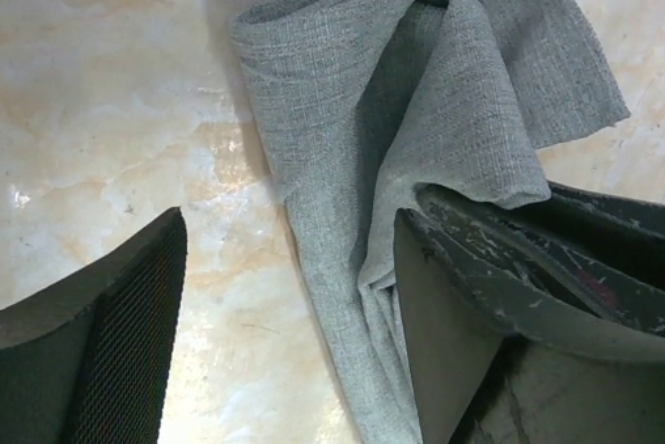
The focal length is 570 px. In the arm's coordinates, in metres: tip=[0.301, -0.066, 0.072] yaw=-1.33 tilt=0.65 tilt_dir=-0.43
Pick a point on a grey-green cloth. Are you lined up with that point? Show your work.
Grey-green cloth: at (398, 26)
Going straight down, the gripper lands at: (220, 150)
Error right in the image ~ 0.059 m
Error up in the image ~ 0.041 m
Image right, in the arm's axes = (cos(yaw), sin(yaw)) = (cos(-1.33), sin(-1.33)) = (0.238, -0.971)
Image up, in the arm's axes = (-sin(yaw), cos(yaw)) = (0.971, 0.238)
Move = error right * image right + error up * image up = 0.059 * (0.238, -0.971) + 0.041 * (0.971, 0.238) = (0.054, -0.048) m
New position = tip + move = (0.301, -0.066) + (0.054, -0.048) = (0.355, -0.114) m
Length of the move = sqrt(0.054**2 + (-0.048)**2) = 0.072 m
Lined up (within 0.02 m)? 0.072 >= 0.02, so no
